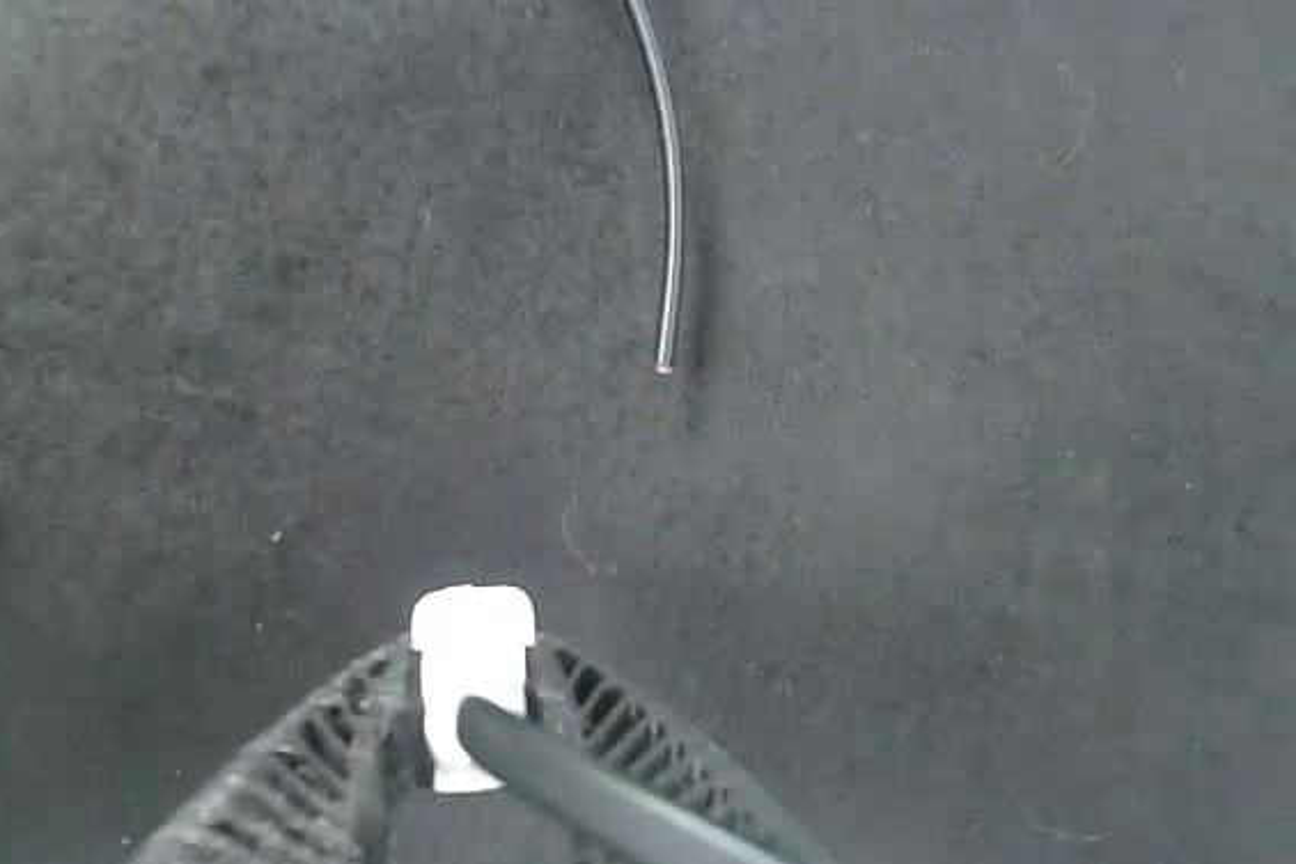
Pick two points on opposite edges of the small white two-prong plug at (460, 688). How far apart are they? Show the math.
Physical span ≈ 1.2 cm
Endpoints: (420, 688), (524, 688)
Span in the image = 524 - 420 = 104 px
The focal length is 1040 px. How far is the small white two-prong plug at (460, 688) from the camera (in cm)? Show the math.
Distance from the camera = focal length · physical span / span in the image = 1040 · 1.2 / 104 = 12.0 cm
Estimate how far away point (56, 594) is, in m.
0.177
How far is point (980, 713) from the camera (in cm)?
18.3
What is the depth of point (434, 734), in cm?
12.3
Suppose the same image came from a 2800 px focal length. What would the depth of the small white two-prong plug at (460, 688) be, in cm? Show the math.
Distance from the camera = focal length · physical span / span in the image = 2800 · 1.2 / 104 = 32.3 cm
